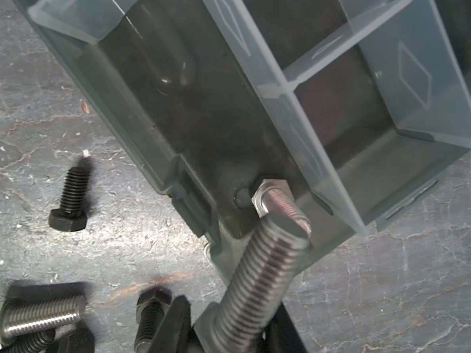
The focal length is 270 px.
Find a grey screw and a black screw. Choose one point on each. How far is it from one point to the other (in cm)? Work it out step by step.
Grey screw: pixel (154, 300), depth ≈ 17.1 cm
Black screw: pixel (67, 218), depth ≈ 14.5 cm
Offset in the image plane ≈ 6.8 cm
Depth offset = 17.1 - 14.5 = 2.6 cm
Total distance = √(offset in the image plane² + depth offset²) = √(6.8² + 2.6²) = 7.3 cm
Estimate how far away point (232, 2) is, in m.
0.095
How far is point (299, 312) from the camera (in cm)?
19.5
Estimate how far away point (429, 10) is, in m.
0.103
